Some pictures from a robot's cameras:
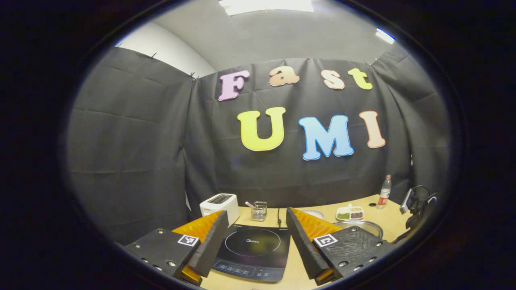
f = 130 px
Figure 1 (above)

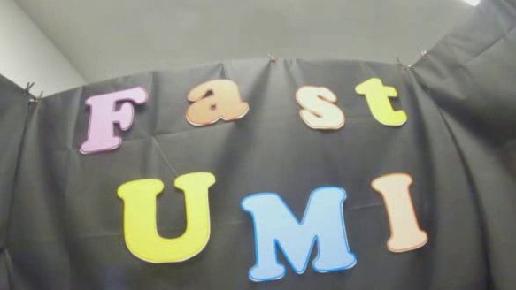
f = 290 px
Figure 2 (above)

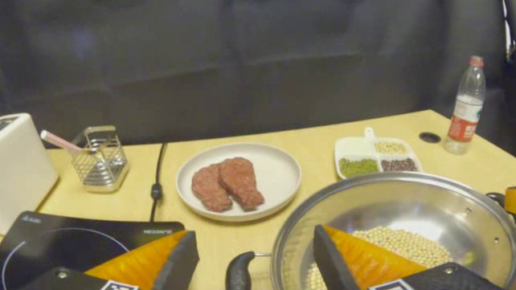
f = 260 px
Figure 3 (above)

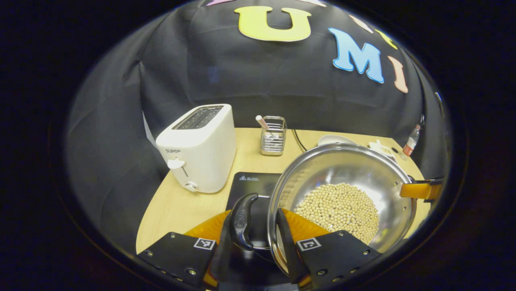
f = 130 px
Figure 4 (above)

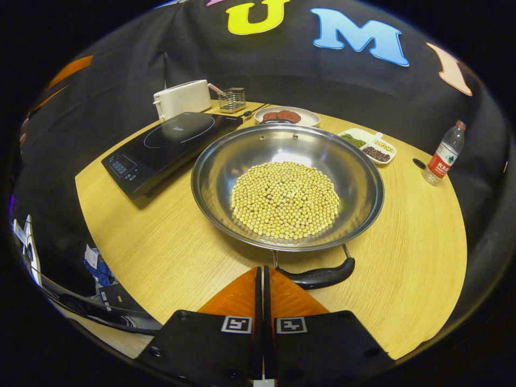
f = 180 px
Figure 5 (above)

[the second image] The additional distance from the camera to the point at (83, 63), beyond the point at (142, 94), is 142.0 centimetres.
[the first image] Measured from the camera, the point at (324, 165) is 78.2 centimetres away.
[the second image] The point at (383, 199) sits 103.1 centimetres from the camera.
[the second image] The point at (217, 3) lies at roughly 234.9 centimetres from the camera.
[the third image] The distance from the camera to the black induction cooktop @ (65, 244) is 23.8 centimetres.
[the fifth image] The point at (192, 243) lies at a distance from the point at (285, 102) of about 71.1 centimetres.
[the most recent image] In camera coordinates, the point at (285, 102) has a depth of 65.3 centimetres.
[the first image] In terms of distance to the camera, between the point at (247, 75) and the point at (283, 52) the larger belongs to the point at (283, 52).
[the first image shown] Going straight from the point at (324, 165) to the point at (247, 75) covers 111.0 centimetres.
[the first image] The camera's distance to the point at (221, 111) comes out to 101.1 centimetres.
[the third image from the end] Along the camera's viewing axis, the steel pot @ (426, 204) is 29.9 centimetres out.
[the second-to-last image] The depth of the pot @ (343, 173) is 22.6 centimetres.
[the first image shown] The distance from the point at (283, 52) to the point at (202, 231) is 292.5 centimetres.
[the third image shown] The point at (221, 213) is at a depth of 38.9 centimetres.
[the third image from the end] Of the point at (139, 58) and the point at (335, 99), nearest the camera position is the point at (139, 58).
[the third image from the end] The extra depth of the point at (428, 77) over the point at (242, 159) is 16.3 centimetres.
